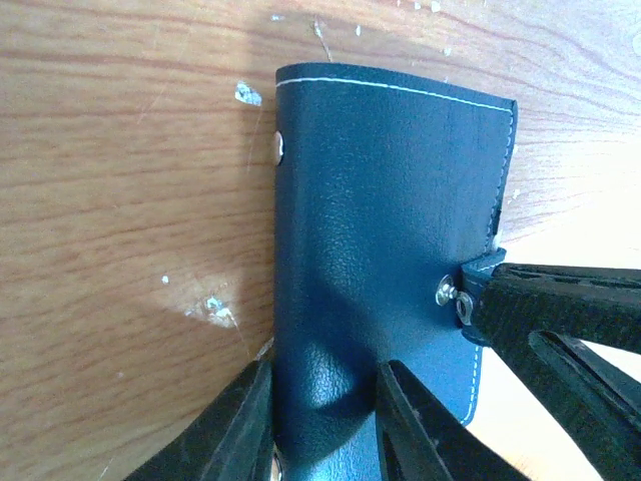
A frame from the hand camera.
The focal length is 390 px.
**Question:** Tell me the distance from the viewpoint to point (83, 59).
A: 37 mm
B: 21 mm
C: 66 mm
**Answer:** C: 66 mm

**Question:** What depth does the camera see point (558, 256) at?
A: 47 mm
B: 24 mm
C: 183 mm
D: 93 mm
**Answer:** C: 183 mm

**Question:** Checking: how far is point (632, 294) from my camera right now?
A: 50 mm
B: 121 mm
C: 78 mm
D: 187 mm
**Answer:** C: 78 mm

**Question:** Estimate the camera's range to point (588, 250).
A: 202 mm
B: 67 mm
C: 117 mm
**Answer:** A: 202 mm

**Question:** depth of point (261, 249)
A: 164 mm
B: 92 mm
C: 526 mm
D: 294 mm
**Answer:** B: 92 mm

